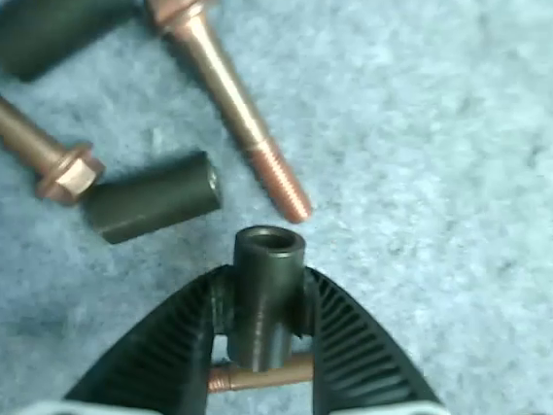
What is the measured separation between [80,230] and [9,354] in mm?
50

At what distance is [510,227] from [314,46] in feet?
0.316

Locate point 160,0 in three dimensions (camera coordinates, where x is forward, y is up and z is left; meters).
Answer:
(0.102, 0.048, 0.027)

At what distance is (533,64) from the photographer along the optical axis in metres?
0.136

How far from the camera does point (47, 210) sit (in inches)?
5.11

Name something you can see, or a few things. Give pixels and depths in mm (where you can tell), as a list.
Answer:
- copper shank [259, 377]
- dark held sleeve [268, 294]: 109 mm

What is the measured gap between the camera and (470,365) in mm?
177

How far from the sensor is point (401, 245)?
15.3 centimetres

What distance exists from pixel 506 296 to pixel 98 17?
165 millimetres

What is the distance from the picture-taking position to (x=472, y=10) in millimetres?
127

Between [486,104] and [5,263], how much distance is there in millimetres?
157

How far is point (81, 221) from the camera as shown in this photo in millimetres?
133

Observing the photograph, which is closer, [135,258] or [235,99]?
[235,99]

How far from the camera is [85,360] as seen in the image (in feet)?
0.490

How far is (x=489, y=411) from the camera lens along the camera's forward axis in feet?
0.616

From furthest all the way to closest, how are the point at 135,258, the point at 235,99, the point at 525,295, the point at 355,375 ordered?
the point at 525,295 > the point at 135,258 > the point at 235,99 > the point at 355,375

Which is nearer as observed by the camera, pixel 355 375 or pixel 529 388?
pixel 355 375

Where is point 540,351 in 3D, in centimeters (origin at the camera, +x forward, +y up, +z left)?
(18.1, -5.9, -10.9)
